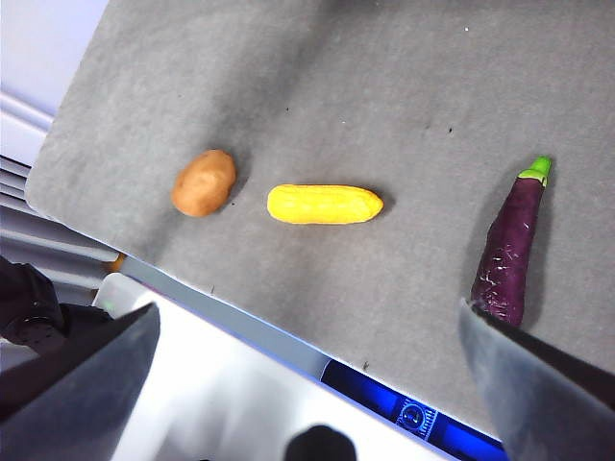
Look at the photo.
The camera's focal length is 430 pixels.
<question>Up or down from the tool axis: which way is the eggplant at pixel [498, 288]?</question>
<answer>In gripper coordinates, the vertical direction toward the eggplant at pixel [498, 288] is down.</answer>
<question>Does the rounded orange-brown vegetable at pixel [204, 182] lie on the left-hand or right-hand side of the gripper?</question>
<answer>Measured against the claw, the rounded orange-brown vegetable at pixel [204, 182] lies left.</answer>
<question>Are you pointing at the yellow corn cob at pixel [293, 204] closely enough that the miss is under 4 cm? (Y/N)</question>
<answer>N</answer>
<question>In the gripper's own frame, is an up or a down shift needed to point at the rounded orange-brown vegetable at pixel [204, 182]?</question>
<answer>To aim directly at the rounded orange-brown vegetable at pixel [204, 182], the end effector must shift, in its own frame, down.</answer>
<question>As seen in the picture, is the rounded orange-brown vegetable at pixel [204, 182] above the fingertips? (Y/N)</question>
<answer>Y.</answer>
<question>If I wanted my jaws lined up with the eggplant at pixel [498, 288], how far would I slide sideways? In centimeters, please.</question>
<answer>Laterally, the eggplant at pixel [498, 288] lies away from the gripper tips by 14.3 cm right.</answer>
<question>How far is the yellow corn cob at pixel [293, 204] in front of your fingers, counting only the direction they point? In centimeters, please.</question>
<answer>The forward distance from the fingertips along the approach axis to the yellow corn cob at pixel [293, 204] is 33.6 cm.</answer>
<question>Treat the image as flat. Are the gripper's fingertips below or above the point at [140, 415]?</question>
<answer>In the image, the gripper's fingertips are above the point at [140, 415].</answer>
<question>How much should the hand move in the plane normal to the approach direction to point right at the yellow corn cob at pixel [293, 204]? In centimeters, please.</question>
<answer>To center the yellow corn cob at pixel [293, 204] on the tool axis, the gripper moves 2.3 cm left and 7.0 cm down.</answer>
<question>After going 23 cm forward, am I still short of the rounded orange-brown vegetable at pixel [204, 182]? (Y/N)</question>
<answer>Y</answer>
